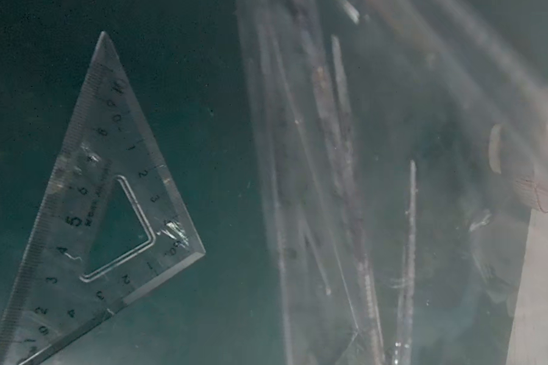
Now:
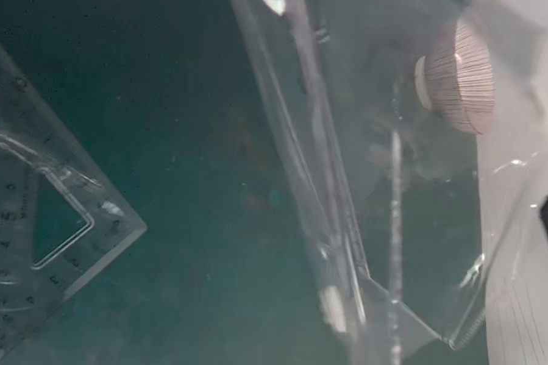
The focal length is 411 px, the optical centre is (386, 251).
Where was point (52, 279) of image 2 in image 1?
[98, 295]
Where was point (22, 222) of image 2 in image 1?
[85, 229]
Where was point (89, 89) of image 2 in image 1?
[186, 101]
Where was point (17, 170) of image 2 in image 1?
[95, 175]
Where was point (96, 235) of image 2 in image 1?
[154, 254]
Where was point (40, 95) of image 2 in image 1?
[137, 100]
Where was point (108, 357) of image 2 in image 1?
out of view
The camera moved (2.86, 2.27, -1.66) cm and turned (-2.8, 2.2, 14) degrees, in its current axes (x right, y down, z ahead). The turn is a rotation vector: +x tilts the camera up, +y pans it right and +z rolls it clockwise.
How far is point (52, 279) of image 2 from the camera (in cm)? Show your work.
In image 1: (98, 295)
Lens distortion: small
Without the rotation = (98, 295) rotated by (2.8, -2.2, -14) degrees = (94, 347)
Shift in y = 347 - 279 = 68 px
Pixels from centre = 347 - 251 = 96 px
Depth = (focal length * move down - pixels from centre * move ahead) / shift = (411 * 2.27 - 96 * (-1.66)) / 68 = (932.97 - (-159.36)) / 68 = 1092.33 / 68 = 16.1 cm
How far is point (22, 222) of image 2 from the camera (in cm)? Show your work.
In image 1: (85, 229)
Lens distortion: small
Without the rotation = (85, 229) rotated by (2.8, -2.2, -14) degrees = (62, 286)
Shift in y = 286 - 222 = 64 px
Pixels from centre = 286 - 251 = 35 px
Depth = (focal length * move down - pixels from centre * move ahead) / shift = (411 * 2.27 - 35 * (-1.66)) / 64 = (932.97 - (-58.1)) / 64 = 991.07 / 64 = 15.5 cm
